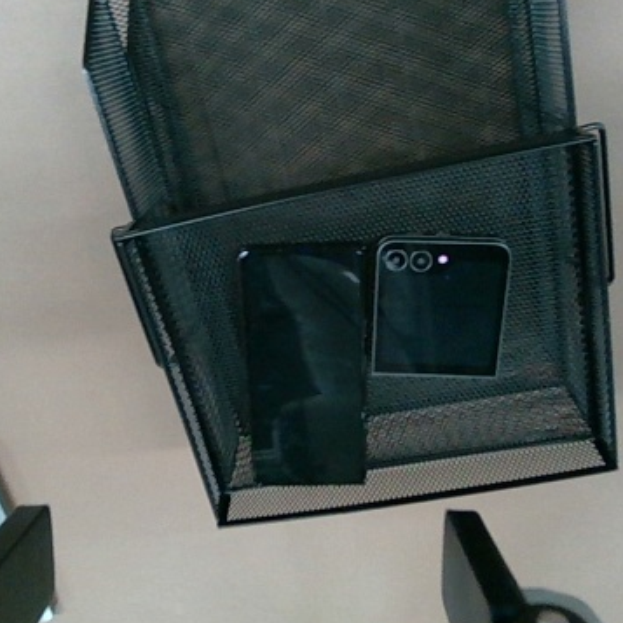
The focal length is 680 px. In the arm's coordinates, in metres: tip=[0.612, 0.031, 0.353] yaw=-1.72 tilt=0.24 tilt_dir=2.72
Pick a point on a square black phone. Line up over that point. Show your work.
Square black phone: pixel (440, 292)
Going straight down, the gripper lands at: (301, 251)
Offset right in the picture: about 0.076 m
Offset up in the picture: about -0.021 m
Picture right, in the arm's axes = (cos(yaw), sin(yaw)) = (cos(-1.72), sin(-1.72)) = (-0.149, -0.989)
Picture up, in the arm's axes = (-sin(yaw), cos(yaw)) = (0.989, -0.149)
Move = offset right * picture right + offset up * picture up = 0.076 * (-0.149, -0.989) + (-0.021) * (0.989, -0.149) = (-0.032, -0.072) m
New position = tip + move = (0.612, 0.031) + (-0.032, -0.072) = (0.580, -0.041) m
Distance to move = sqrt((-0.032)^2 + (-0.072)^2) = 0.079 m
Already lined up (within 0.02 m)? 0.079 >= 0.02, so no
